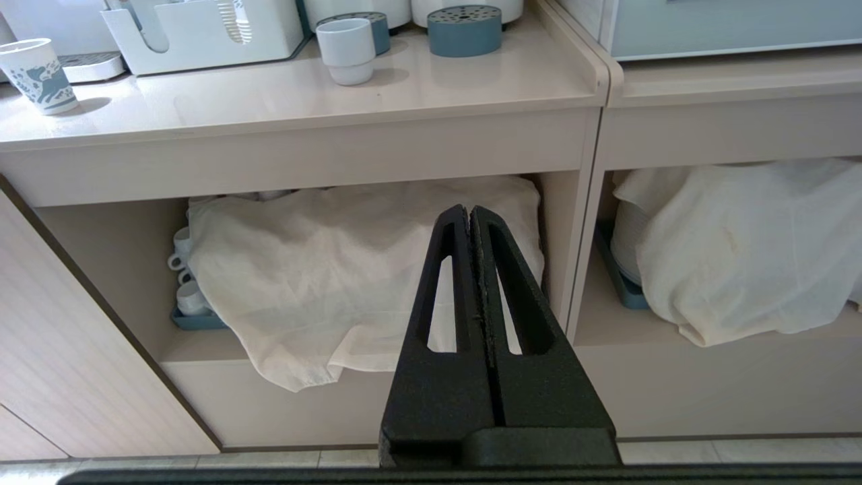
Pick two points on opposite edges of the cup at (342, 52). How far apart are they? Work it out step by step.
True size ≈ 7.2 cm
Endpoints: (322, 56), (374, 47)
Apparent size = sqrt((374 - 322)^2 + (56 - 47)^2) = 53 px
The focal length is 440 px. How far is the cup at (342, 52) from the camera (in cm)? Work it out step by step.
Distance = focal length * true size / apparent size = 440 * 7.2 / 53 = 59.8 cm
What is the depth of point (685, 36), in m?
0.55
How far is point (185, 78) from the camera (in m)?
0.72
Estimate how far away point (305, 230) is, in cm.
84.6
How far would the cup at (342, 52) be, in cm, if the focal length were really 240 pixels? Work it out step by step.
Distance = focal length * true size / apparent size = 240 * 7.2 / 53 = 32.6 cm
